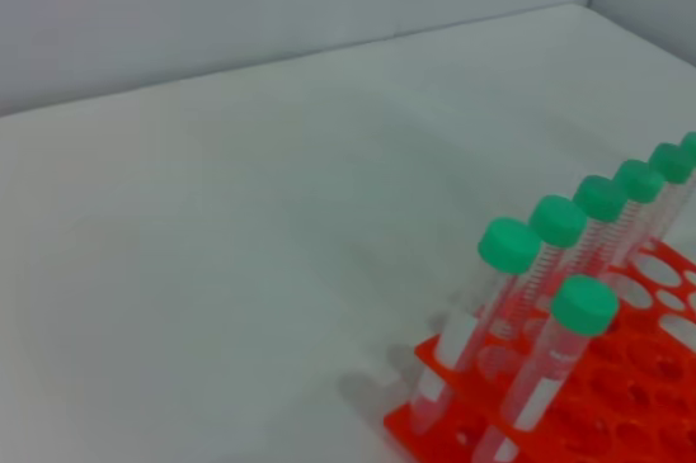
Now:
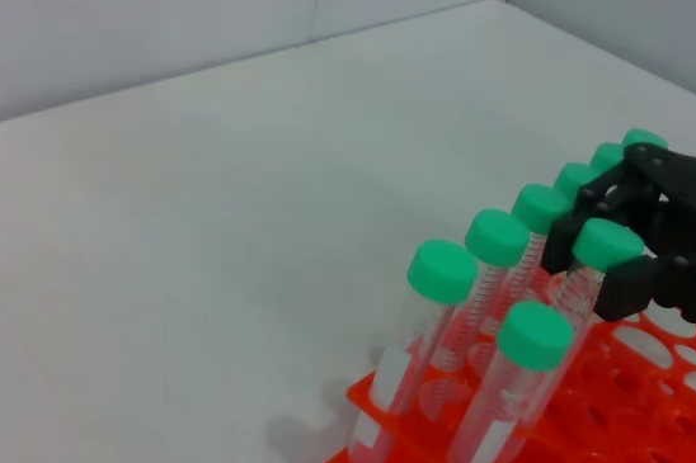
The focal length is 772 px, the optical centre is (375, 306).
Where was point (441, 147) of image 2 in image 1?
[511, 143]
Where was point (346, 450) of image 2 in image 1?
[408, 403]
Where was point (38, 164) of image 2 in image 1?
[149, 137]
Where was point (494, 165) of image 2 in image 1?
[561, 162]
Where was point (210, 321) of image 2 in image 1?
[293, 285]
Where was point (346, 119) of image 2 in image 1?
[422, 112]
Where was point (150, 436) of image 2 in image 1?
[240, 377]
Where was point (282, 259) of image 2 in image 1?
[358, 235]
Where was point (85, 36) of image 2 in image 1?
[194, 23]
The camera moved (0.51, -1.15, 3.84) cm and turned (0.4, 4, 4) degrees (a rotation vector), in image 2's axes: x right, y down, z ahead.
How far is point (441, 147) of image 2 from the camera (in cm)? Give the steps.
Match in image 1: (511, 143)
Lens distortion: small
Corrected for the turn = (511, 143) rotated by (-0.4, -4, -4) degrees = (445, 143)
Shift in x = 445 - 441 = 4 px, too small to triangulate
Depth: about 56.5 cm
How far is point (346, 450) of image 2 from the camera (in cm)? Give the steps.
Match in image 1: (408, 403)
Lens distortion: small
Corrected for the turn = (408, 403) rotated by (-0.4, -4, -4) degrees = (361, 408)
Shift in y = 408 - 450 = -42 px
Pixels from centre = 408 - 306 = 102 px
Depth = (focal length * move down - pixels from centre * move ahead) / shift = (772 * (-1.15) - 102 * 3.84) / (-42) = (-887.8 - 391.68) / (-42) = -1279.48 / (-42) = 30.5 cm
